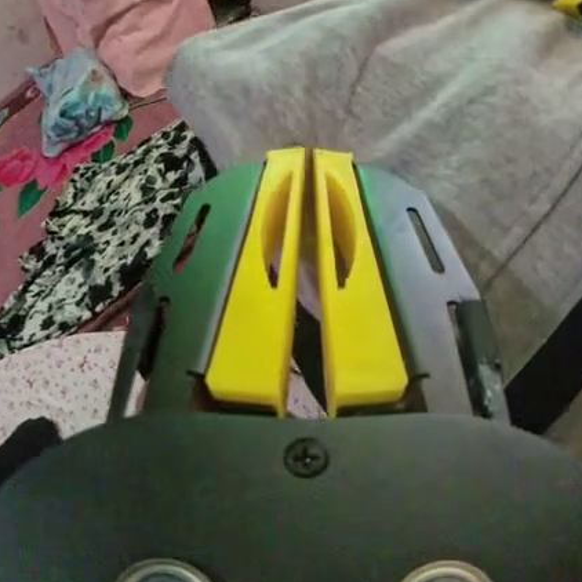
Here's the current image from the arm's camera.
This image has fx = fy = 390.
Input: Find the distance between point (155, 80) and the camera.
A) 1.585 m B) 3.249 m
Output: A) 1.585 m
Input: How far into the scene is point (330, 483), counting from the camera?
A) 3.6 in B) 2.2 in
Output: B) 2.2 in
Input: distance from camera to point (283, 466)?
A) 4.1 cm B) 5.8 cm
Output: B) 5.8 cm
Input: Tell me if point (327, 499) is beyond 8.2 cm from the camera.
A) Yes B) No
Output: B) No
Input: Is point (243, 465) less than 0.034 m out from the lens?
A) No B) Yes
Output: A) No
